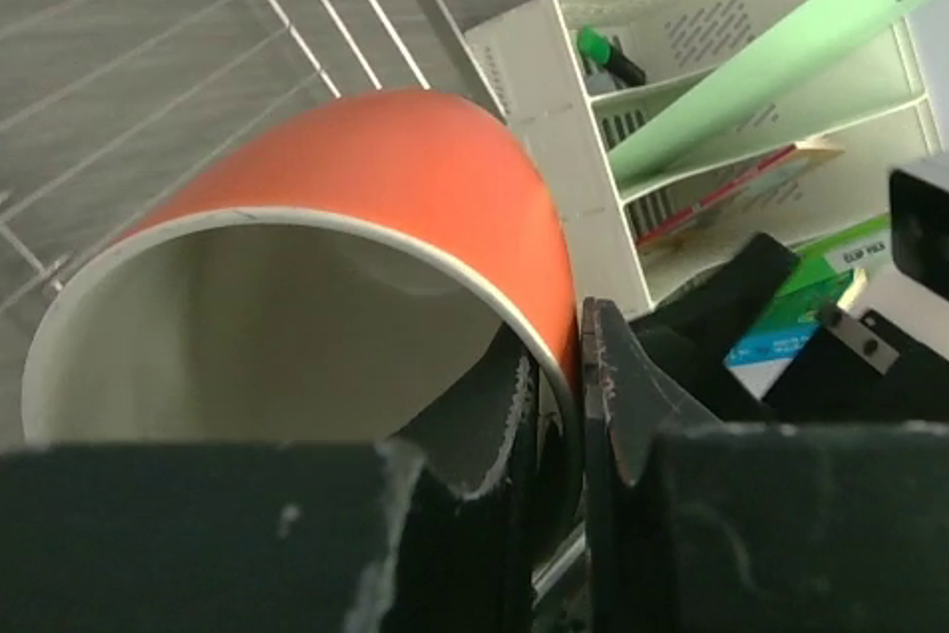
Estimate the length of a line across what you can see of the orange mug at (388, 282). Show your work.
Actual size ~ 7.0 cm
Opposite edges: (105, 252), (574, 302)
Apparent size = sqrt((574 - 105)**2 + (302 - 252)**2) = 472 px
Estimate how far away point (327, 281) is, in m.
0.187
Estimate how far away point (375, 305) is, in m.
0.192
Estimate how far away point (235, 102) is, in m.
0.439
